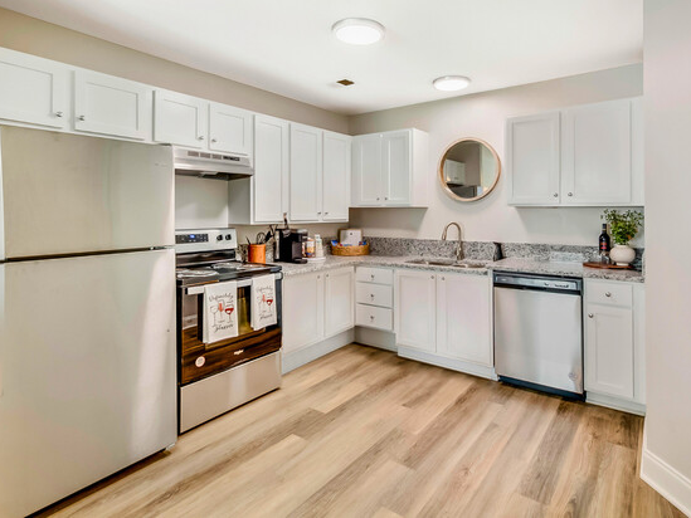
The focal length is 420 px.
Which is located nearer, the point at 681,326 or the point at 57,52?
the point at 681,326

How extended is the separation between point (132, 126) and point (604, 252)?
11.6 ft

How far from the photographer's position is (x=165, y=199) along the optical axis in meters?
2.33

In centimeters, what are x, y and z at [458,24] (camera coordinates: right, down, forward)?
(70, -144, 256)

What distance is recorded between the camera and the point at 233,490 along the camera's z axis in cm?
207

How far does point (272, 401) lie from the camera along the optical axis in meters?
3.05

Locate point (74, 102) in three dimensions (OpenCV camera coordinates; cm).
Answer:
(-158, -91, 247)

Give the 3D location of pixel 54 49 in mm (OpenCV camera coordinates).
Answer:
(-1807, -1304, 2637)

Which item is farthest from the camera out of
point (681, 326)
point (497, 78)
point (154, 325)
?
point (497, 78)

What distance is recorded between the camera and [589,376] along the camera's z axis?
292cm

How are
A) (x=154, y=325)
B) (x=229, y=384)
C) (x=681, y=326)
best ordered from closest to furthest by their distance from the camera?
(x=681, y=326)
(x=154, y=325)
(x=229, y=384)

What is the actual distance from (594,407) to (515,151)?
2.04 metres

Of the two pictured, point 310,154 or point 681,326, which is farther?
point 310,154

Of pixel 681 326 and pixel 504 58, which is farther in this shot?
pixel 504 58

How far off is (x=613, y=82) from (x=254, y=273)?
10.4 ft

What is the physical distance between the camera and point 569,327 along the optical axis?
2977 mm

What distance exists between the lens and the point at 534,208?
12.2 ft

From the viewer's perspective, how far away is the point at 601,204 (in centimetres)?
309

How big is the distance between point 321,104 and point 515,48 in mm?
2130

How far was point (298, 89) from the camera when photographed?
3926 millimetres

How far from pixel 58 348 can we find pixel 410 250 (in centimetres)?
332

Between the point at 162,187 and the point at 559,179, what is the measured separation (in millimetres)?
2856

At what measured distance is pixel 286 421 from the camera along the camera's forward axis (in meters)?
2.75
